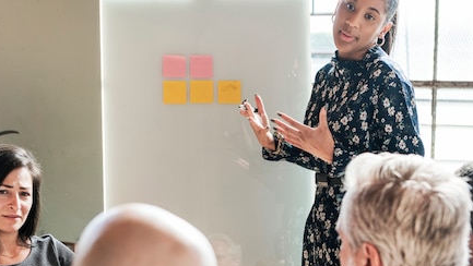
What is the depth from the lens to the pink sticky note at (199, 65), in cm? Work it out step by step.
Opposite edges: (201, 54), (201, 79)
Real size across the view ≈ 12.1 cm
Size in pixels = 79 - 54 = 25 px
Focal length ≈ 860 px
Distance from the camera = focal length × real size / size in pixels = 860 × 12.1 / 25 = 416.2 cm
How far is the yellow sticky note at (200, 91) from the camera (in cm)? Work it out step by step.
Opposite edges: (189, 91), (214, 91)
Real size across the view ≈ 12.2 cm
Size in pixels = 214 - 189 = 25 px
Distance from the camera = focal length × real size / size in pixels = 860 × 12.2 / 25 = 419.7 cm
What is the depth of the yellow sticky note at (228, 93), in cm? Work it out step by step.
Opposite edges: (229, 80), (229, 104)
Real size across the view ≈ 12.2 cm
Size in pixels = 104 - 80 = 24 px
Distance from the camera = focal length × real size / size in pixels = 860 × 12.2 / 24 = 437.2 cm
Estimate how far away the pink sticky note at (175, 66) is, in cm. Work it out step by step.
Opposite edges: (174, 55), (174, 78)
Real size across the view ≈ 11.9 cm
Size in pixels = 78 - 55 = 23 px
Distance from the camera = focal length × real size / size in pixels = 860 × 11.9 / 23 = 445.0 cm
